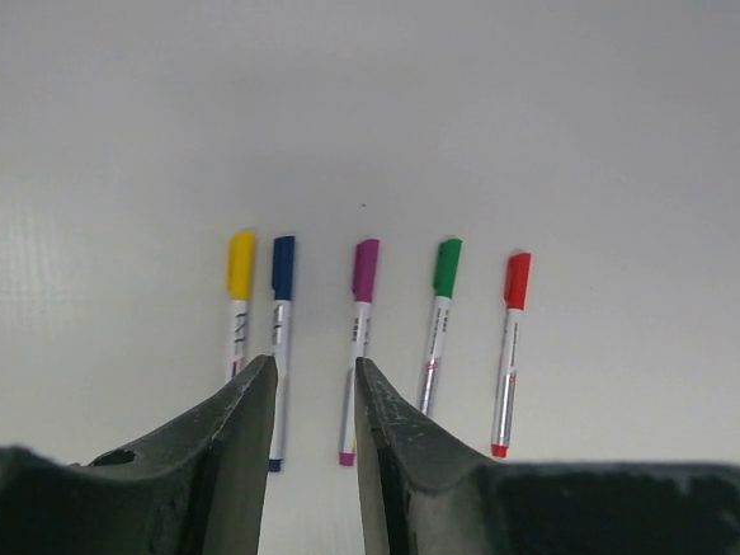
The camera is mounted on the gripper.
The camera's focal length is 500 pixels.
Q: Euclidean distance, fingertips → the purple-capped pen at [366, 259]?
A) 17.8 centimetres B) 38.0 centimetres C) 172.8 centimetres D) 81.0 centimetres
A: A
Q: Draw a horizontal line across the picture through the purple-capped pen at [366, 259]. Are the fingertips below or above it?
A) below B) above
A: A
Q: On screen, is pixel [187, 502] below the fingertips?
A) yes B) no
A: A
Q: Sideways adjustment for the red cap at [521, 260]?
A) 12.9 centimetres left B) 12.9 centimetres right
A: B
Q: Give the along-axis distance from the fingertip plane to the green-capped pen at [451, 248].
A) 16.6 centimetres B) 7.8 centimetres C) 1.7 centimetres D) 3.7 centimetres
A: A
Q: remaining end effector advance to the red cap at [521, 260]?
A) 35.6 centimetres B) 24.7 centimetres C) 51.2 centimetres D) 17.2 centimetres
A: D
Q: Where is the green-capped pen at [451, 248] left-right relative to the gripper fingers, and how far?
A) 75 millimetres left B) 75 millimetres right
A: B
